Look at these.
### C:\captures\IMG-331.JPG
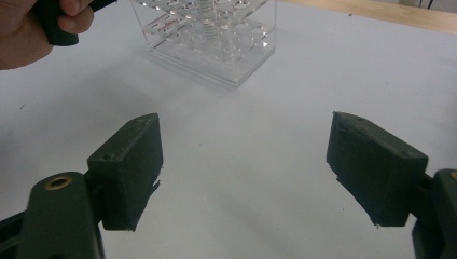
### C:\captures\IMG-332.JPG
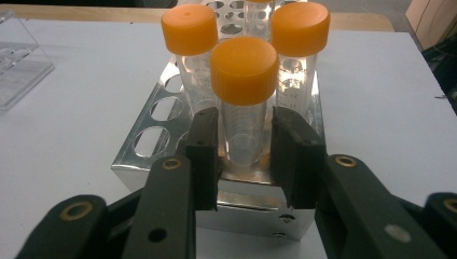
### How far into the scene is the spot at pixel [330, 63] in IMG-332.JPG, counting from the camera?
Estimated at 27.6cm.

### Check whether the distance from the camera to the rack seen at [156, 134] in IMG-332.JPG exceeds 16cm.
no

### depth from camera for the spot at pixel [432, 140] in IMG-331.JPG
I'd say 19.2cm.

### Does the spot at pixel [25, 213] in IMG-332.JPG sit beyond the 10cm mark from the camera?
yes

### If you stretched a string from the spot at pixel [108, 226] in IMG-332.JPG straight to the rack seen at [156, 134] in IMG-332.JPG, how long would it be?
approx 7.2cm

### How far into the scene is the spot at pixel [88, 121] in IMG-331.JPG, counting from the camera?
Looks like 25.2cm.

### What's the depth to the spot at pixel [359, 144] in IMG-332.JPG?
Roughly 20.0cm.

